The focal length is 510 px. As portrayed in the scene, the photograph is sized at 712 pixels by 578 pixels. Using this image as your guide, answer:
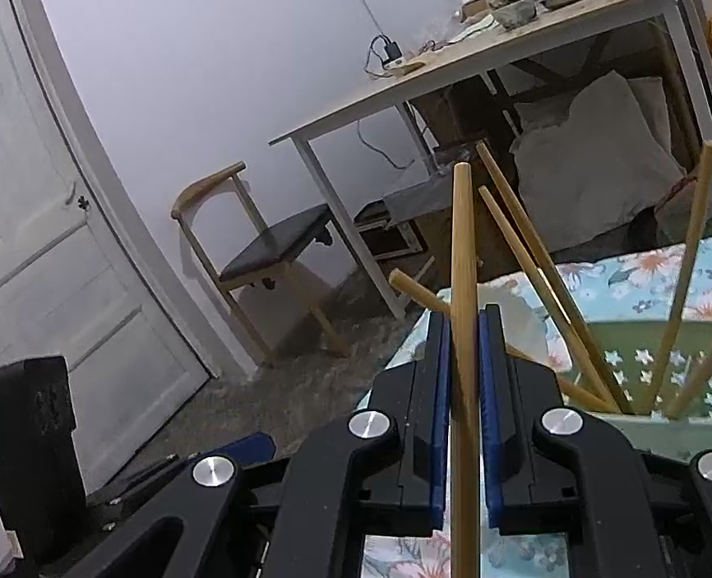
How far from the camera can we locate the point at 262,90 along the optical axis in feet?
6.714

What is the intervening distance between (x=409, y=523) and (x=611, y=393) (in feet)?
0.702

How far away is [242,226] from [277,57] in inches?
31.26

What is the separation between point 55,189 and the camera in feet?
5.554

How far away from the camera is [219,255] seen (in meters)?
1.892

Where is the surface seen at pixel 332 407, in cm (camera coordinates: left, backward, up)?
(7.8, -149.1, -35.3)

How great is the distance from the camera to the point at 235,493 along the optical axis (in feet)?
0.246

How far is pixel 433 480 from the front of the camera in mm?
78

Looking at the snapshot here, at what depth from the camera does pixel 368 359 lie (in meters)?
1.616

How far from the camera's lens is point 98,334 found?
180.4 centimetres

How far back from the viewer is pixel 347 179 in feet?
7.563

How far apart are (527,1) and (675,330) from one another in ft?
3.841

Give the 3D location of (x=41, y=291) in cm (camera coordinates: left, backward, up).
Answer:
(119.7, -165.1, -6.3)

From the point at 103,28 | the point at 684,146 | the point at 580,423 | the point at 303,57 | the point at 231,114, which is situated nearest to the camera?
the point at 580,423

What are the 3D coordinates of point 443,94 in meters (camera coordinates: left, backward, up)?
(-0.337, -1.896, 0.772)

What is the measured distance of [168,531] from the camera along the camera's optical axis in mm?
68

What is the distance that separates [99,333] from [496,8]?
5.873 feet

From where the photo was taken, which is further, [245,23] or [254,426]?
[245,23]

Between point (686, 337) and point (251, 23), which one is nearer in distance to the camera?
point (686, 337)

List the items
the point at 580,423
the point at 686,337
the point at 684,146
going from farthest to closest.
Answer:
the point at 684,146
the point at 686,337
the point at 580,423

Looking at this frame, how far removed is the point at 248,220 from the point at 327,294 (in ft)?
1.567

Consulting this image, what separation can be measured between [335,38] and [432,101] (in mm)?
760

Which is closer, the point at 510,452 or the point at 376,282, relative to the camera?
the point at 510,452
